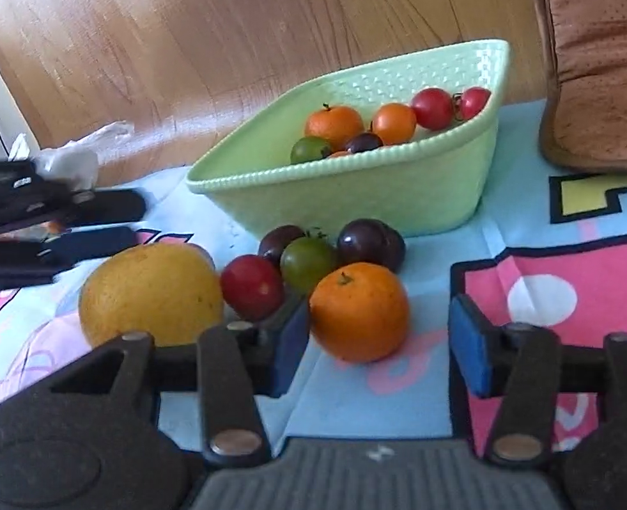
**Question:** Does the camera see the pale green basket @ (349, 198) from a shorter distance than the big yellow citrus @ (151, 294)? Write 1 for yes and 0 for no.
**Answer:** 0

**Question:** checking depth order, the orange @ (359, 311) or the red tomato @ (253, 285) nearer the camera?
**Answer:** orange

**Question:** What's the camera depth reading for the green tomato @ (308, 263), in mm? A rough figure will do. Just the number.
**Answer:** 204

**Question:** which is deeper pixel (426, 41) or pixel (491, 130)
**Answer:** pixel (426, 41)

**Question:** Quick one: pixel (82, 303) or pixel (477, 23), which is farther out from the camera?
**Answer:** pixel (477, 23)

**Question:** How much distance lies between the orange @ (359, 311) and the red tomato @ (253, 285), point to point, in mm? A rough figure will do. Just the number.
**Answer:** 64

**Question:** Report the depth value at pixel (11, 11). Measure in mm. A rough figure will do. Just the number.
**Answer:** 498

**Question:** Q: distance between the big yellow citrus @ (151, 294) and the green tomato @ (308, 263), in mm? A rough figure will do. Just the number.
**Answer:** 68

